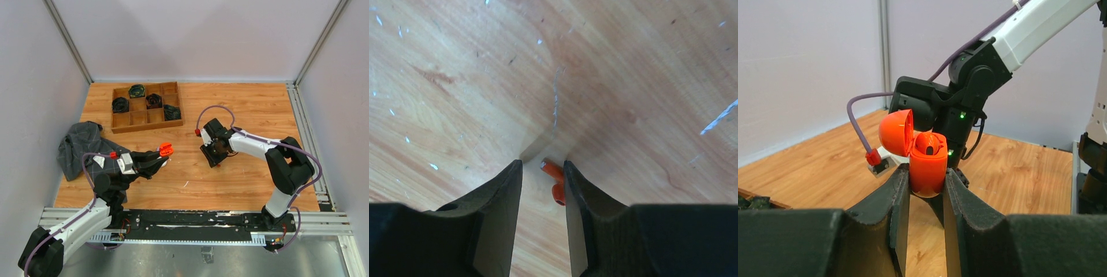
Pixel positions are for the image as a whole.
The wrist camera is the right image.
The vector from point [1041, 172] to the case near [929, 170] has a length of 54.8 centimeters.
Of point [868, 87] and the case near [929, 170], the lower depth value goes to the case near [929, 170].
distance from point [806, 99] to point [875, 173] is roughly 49.9 centimeters
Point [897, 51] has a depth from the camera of 95.0 centimeters.
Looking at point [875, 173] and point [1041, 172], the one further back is point [1041, 172].
